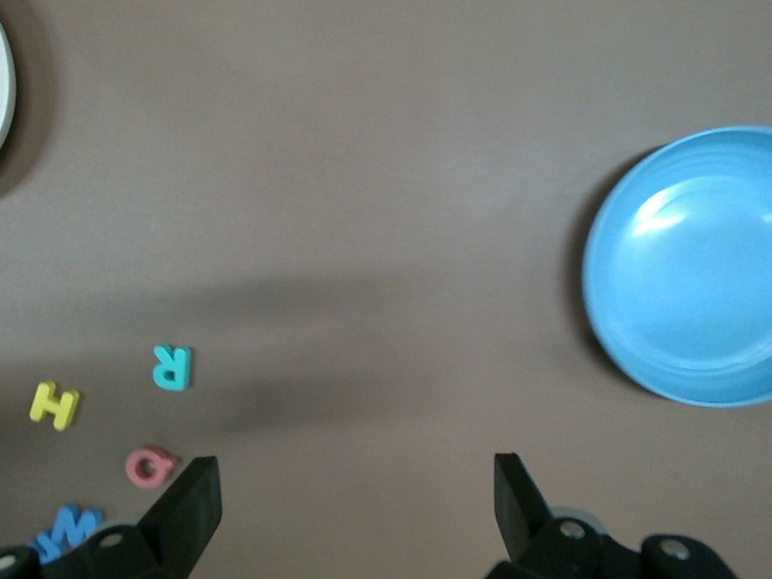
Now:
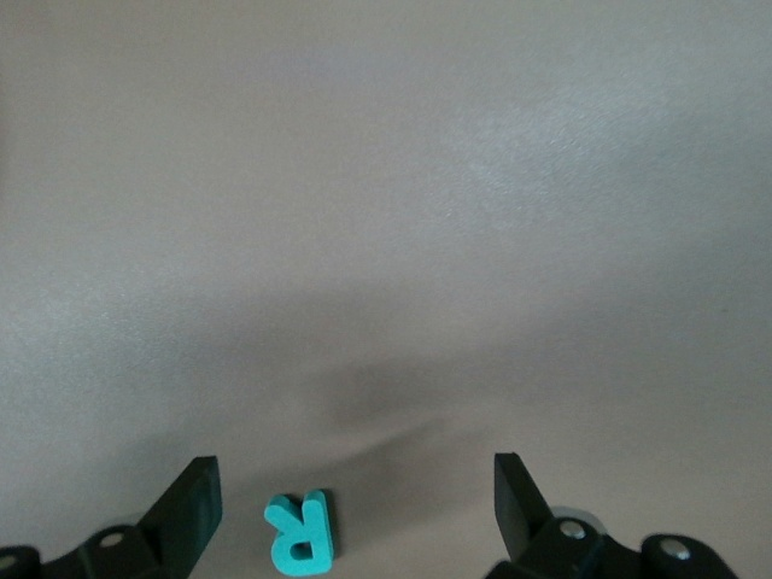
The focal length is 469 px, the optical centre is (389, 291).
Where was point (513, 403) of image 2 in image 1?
[302, 326]
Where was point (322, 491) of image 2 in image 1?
[189, 348]
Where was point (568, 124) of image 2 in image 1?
[366, 179]
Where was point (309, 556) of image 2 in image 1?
[172, 379]
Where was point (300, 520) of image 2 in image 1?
[172, 358]
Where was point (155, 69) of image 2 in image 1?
[150, 97]
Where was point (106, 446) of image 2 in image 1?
[81, 293]
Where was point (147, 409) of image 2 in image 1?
[107, 279]
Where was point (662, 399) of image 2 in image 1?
[387, 346]
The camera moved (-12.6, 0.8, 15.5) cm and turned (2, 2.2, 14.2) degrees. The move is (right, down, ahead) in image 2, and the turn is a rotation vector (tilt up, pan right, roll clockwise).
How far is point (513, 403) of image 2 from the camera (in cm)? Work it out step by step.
Same point in image 1: (302, 326)
Lens distortion: small
Corrected for the turn = (302, 326) rotated by (-2, -2.2, -14.2) degrees = (296, 365)
Disparity in x = 296 - 513 = -217 px
Pixels from centre = 296 - 389 = -93 px
Depth = (focal length * move right - pixels from centre * move ahead) / disparity = (469 * (-12.6) - (-93) * 15.5) / (-217) = (-5909.4 - (-1441.5)) / (-217) = -4467.9 / (-217) = 20.6 cm
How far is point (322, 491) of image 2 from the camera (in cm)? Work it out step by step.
Same point in image 1: (189, 348)
Lens distortion: small
Corrected for the turn = (189, 348) rotated by (-2, -2.2, -14.2) degrees = (189, 416)
Disparity in x = 189 - 322 = -133 px
Pixels from centre = 189 - 389 = -200 px
Depth = (focal length * move right - pixels from centre * move ahead) / disparity = (469 * (-12.6) - (-200) * 15.5) / (-133) = (-5909.4 - (-3100)) / (-133) = -2809.4 / (-133) = 21.1 cm
